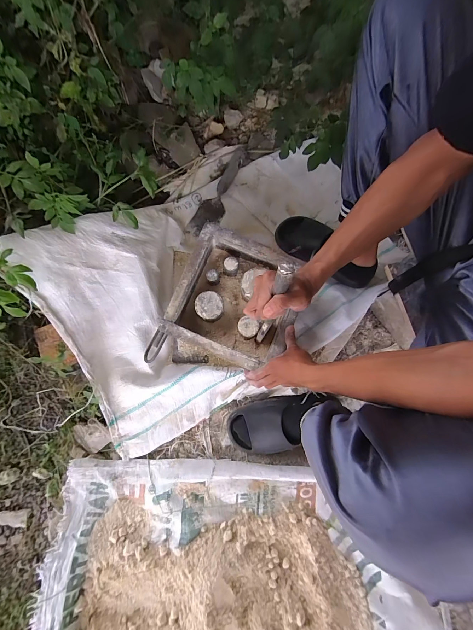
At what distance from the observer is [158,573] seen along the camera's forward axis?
56.0 centimetres

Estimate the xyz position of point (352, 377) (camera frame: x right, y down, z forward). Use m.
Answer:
(0.138, 0.075, 0.326)

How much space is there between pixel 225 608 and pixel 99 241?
0.752m

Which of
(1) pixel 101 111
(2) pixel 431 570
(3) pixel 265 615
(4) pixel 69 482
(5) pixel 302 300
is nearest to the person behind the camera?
(2) pixel 431 570

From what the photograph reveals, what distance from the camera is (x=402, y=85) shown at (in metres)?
0.360

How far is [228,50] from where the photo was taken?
0.527 meters

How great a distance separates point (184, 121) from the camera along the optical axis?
70.4 cm

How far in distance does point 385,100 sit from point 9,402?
0.917 metres

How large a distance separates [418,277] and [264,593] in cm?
66.3

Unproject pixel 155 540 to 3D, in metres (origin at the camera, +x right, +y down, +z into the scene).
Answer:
(-0.172, 0.476, 0.580)

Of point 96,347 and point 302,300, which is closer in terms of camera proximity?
point 302,300

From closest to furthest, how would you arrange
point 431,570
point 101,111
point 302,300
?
1. point 431,570
2. point 302,300
3. point 101,111

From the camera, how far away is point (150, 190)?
0.544m

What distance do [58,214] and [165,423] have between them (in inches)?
18.70

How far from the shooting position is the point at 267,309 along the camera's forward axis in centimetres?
37.1

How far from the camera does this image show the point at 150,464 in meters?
0.614

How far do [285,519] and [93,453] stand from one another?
1.460 ft

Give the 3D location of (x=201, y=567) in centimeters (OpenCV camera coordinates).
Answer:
(-6.8, 49.2, 53.4)

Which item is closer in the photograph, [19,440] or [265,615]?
[265,615]

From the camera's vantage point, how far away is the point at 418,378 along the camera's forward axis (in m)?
0.242

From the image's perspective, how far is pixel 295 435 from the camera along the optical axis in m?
0.570

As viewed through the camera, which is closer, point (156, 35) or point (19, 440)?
point (19, 440)

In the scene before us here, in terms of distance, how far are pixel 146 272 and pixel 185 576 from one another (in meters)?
0.626
